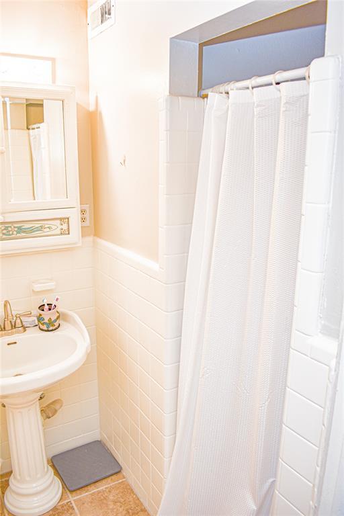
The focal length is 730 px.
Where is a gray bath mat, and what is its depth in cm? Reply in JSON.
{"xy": [85, 465], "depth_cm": 348.4}
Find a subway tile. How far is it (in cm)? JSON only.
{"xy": [319, 167], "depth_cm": 213.9}
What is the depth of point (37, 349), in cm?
323.9
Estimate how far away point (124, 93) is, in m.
2.986
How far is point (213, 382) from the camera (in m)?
2.664
